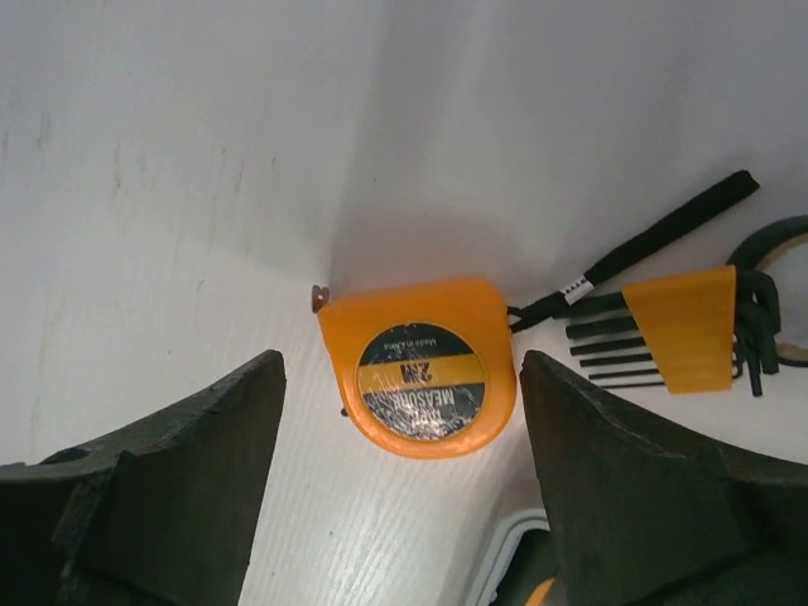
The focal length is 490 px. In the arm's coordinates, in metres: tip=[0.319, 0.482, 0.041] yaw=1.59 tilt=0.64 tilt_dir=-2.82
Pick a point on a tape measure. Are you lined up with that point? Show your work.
Tape measure: pixel (422, 356)
Where the gripper would land, going straight down: (405, 352)
Gap right in the image ≈ 0.005 m
Gap up in the image ≈ -0.001 m
Image right, in the arm's axes = (cos(yaw), sin(yaw)) = (cos(1.59), sin(1.59)) = (-0.019, 1.000)
Image up, in the arm's axes = (-sin(yaw), cos(yaw)) = (-1.000, -0.019)
Move = gap right × image right + gap up × image up = 0.005 × (-0.019, 1.000) + (-0.001) × (-1.000, -0.019) = (0.001, 0.005) m
Target = tip + move = (0.319, 0.482) + (0.001, 0.005) = (0.320, 0.487) m
Distance to move = √(0.001² + 0.005²) = 0.005 m
Lined up (within 0.02 m)? 0.005 < 0.02, so yes
